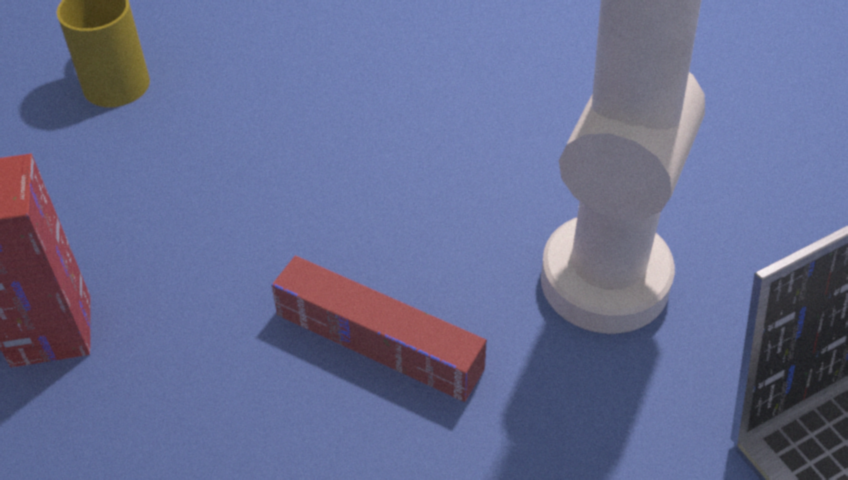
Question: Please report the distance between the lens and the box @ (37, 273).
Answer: 86.1cm

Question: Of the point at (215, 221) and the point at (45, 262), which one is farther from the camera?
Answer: the point at (215, 221)

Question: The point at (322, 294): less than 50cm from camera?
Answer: no

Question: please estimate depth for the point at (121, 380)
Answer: 93.8cm

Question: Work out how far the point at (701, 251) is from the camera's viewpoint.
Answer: 102.4cm

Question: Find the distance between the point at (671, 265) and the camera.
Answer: 97.0cm

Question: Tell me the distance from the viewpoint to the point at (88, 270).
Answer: 101.6cm

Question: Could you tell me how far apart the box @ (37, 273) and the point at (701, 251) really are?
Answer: 59.3cm

